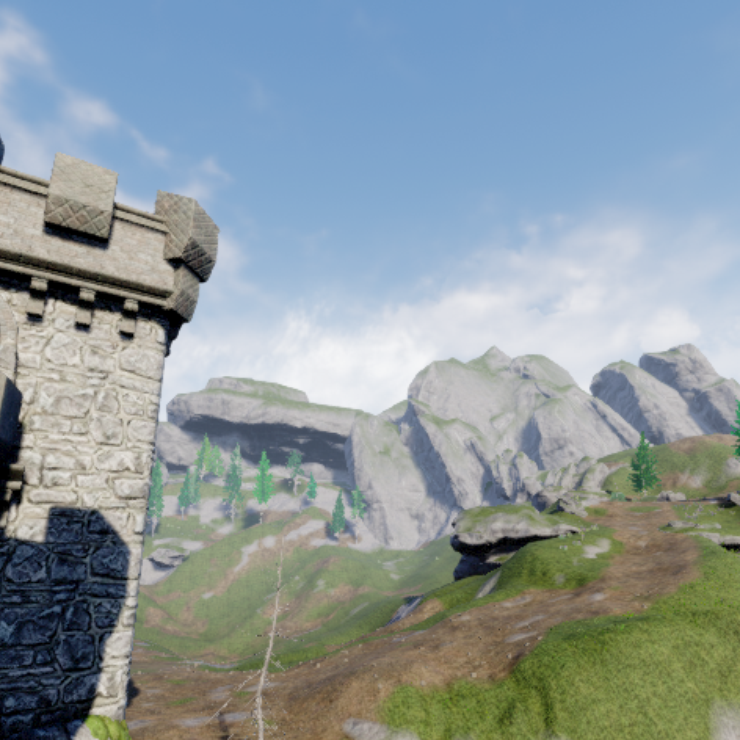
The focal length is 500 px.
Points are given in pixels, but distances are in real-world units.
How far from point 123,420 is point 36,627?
4811 mm

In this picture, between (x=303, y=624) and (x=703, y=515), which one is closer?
(x=703, y=515)

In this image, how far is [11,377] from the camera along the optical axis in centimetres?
1126

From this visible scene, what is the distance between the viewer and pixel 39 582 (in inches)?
412

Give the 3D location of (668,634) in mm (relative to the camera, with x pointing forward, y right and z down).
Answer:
(22746, 14120, 12557)

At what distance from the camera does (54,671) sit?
33.1 feet

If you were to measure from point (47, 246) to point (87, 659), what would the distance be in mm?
9530

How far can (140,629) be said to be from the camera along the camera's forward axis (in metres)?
70.9

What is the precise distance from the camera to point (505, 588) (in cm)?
3718

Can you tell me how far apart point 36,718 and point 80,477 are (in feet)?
16.3

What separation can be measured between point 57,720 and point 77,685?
67 cm

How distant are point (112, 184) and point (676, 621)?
2904 cm

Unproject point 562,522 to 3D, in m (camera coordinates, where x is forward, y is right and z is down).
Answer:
(52.15, 20.43, 16.46)

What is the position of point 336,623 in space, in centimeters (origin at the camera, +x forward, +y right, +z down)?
(7150, -498, 3784)

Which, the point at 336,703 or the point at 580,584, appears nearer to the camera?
the point at 336,703

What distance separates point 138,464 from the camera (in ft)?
40.2

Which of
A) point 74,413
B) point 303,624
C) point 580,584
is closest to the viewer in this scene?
point 74,413

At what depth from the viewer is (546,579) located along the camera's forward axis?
3771 cm

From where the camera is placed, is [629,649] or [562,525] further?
[562,525]

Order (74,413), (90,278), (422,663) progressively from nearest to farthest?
1. (74,413)
2. (90,278)
3. (422,663)

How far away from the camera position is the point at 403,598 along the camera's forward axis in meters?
65.5

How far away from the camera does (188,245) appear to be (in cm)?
1380

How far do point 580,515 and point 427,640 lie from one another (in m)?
36.2
